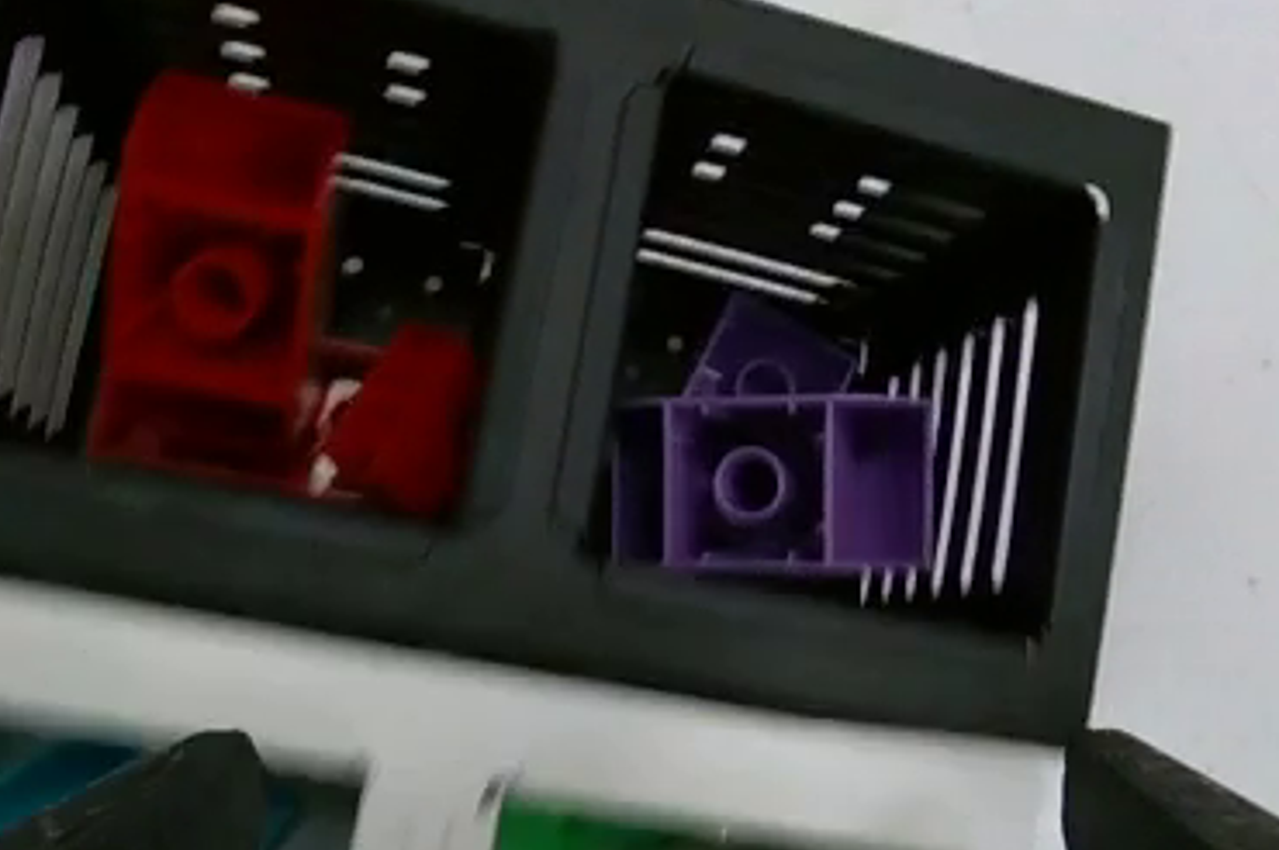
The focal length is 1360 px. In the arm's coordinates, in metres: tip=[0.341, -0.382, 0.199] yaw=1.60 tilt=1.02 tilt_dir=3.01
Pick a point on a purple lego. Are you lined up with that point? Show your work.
Purple lego: at (758, 354)
Going straight down, the gripper lands at: (583, 761)
Offset right in the picture ≈ 0.051 m
Offset up in the picture ≈ 0.089 m
Picture right, in the arm's axes = (cos(yaw), sin(yaw)) = (cos(1.60), sin(1.60)) = (-0.029, 1.000)
Picture up, in the arm's axes = (-sin(yaw), cos(yaw)) = (-1.000, -0.029)
Move = offset right × picture right + offset up × picture up = 0.051 × (-0.029, 1.000) + 0.089 × (-1.000, -0.029) = (-0.090, 0.048) m
New position = tip + move = (0.341, -0.382) + (-0.090, 0.048) = (0.251, -0.334) m
Distance to move = √((-0.090)² + 0.048²) = 0.102 m
Lined up (within 0.02 m)? 0.102 ≥ 0.02, so no
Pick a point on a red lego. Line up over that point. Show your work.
Red lego: at (399, 437)
Going straight down, the gripper lands at: (583, 761)
Offset right in the picture ≈ -0.025 m
Offset up in the picture ≈ 0.062 m
Picture right, in the arm's axes = (cos(yaw), sin(yaw)) = (cos(1.60), sin(1.60)) = (-0.029, 1.000)
Picture up, in the arm's axes = (-sin(yaw), cos(yaw)) = (-1.000, -0.029)
Move = offset right × picture right + offset up × picture up = -0.025 × (-0.029, 1.000) + 0.062 × (-1.000, -0.029) = (-0.061, -0.027) m
New position = tip + move = (0.341, -0.382) + (-0.061, -0.027) = (0.280, -0.409) m
Distance to move = √((-0.061)² + (-0.027)²) = 0.067 m
Lined up before the move (within 0.02 m)? 0.067 ≥ 0.02, so no
